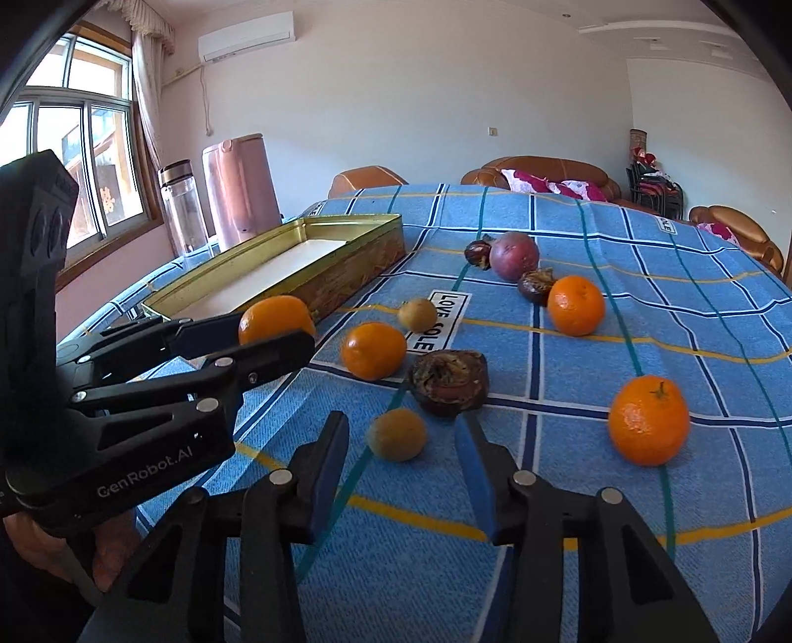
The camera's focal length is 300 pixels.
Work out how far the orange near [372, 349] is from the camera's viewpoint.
6.9 inches.
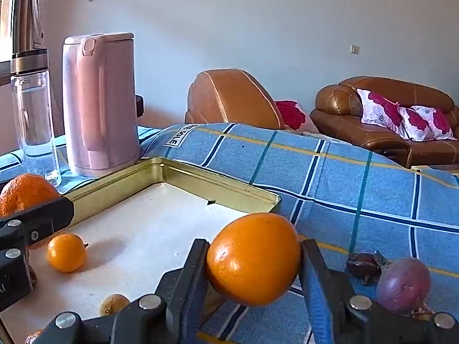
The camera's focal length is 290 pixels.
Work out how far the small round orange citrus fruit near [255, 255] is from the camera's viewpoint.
3.9 inches.
